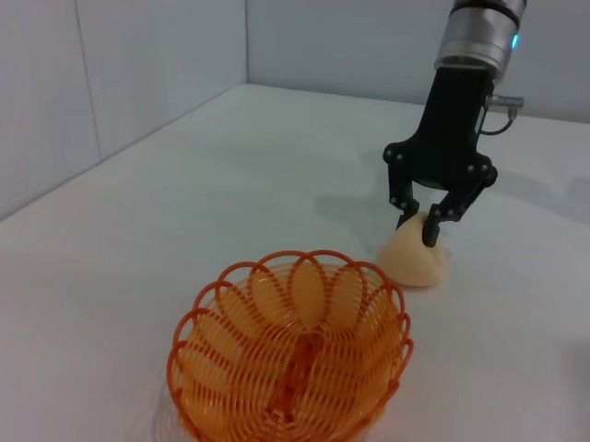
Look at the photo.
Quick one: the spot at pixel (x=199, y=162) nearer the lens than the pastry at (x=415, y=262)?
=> No.
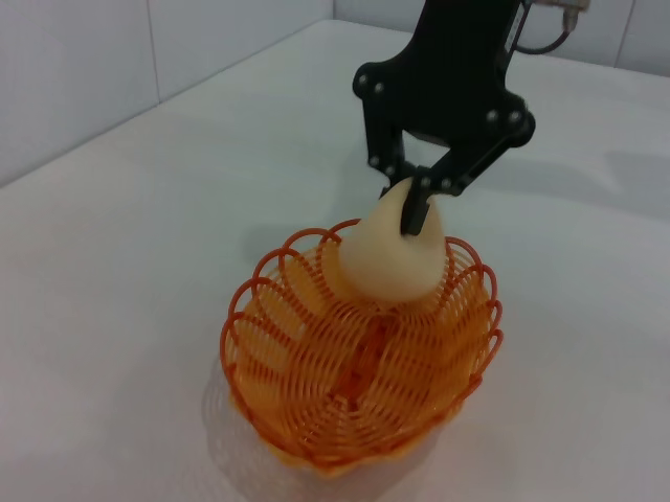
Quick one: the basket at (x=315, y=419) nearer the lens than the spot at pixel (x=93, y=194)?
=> Yes.
